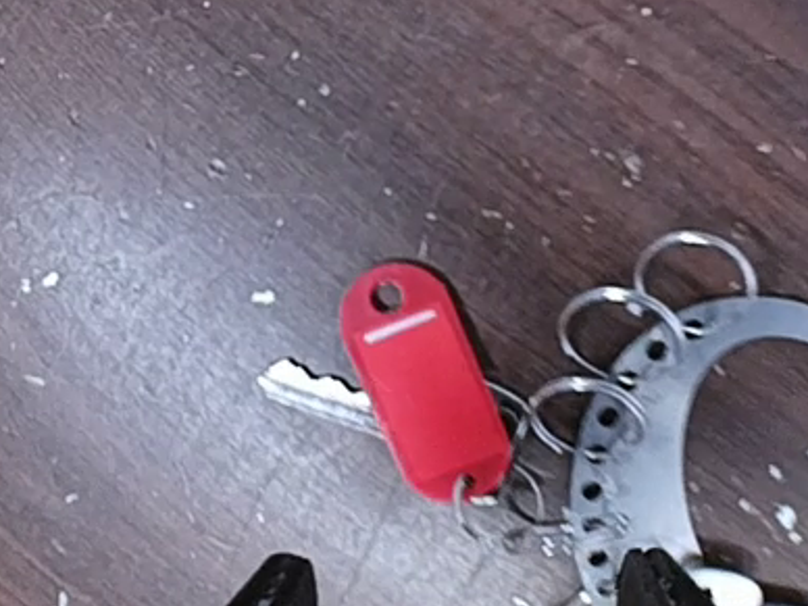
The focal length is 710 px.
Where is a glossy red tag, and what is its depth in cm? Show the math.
Position in the image: (423, 377)
Edges: (372, 404), (479, 362)
Apparent size = √((479 - 372)² + (404 - 362)²) = 115 px
Physical size ≈ 2.2 cm
Distance = focal length × physical size / apparent size = 710 × 2.2 / 115 = 13.6 cm
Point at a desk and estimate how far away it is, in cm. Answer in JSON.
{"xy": [94, 28], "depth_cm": 13.4}
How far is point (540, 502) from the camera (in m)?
0.134
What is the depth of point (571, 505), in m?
0.134
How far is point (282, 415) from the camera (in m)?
0.135
